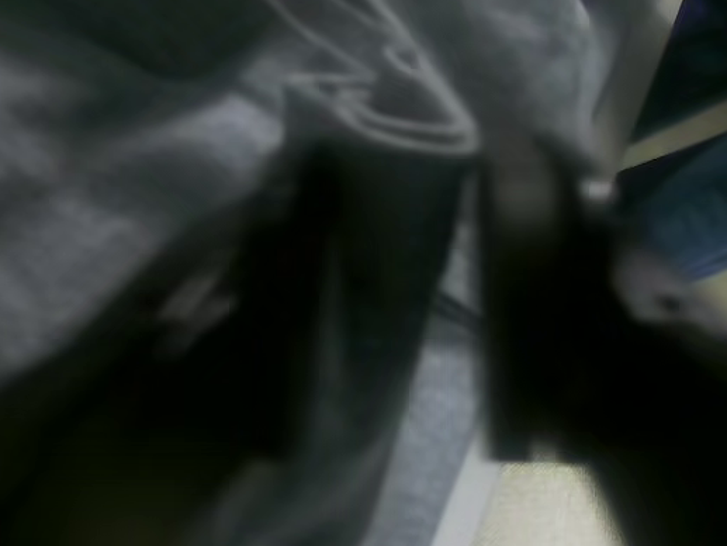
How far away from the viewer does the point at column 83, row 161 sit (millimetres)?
Roughly 145 mm.

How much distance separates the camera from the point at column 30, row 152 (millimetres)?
I'd estimate 140 mm.

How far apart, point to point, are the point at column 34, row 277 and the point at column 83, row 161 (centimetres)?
It's about 2 cm.

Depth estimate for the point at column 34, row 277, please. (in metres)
Estimated at 0.14 m.

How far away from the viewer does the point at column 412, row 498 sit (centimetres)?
Its depth is about 15 cm.

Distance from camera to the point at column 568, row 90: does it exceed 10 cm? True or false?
True.

